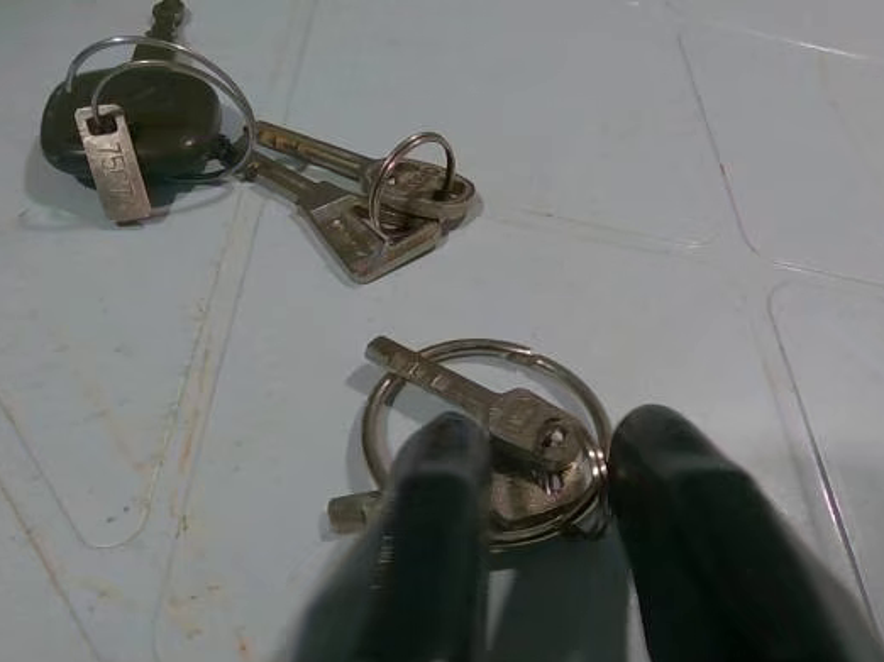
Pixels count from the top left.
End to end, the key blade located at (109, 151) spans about 2.0 cm.
